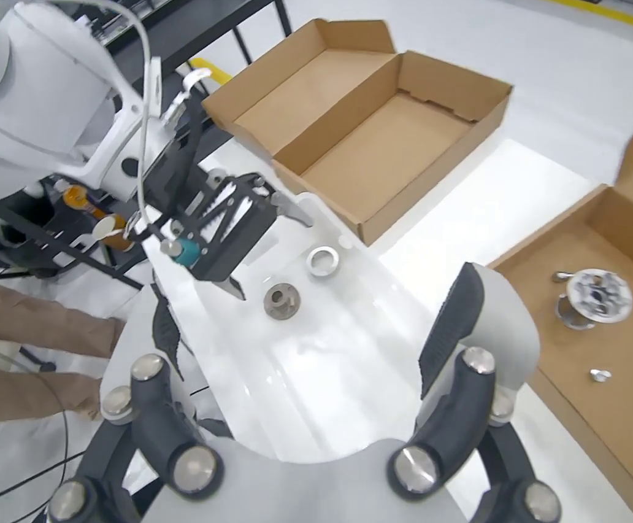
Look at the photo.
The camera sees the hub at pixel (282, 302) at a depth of 41.3 centimeters.
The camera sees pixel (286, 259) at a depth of 46.4 centimeters.
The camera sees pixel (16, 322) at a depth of 79.0 centimeters.
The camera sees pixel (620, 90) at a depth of 98.8 centimeters.
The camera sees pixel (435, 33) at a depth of 137.2 centimeters.
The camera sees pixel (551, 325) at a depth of 32.9 centimeters.
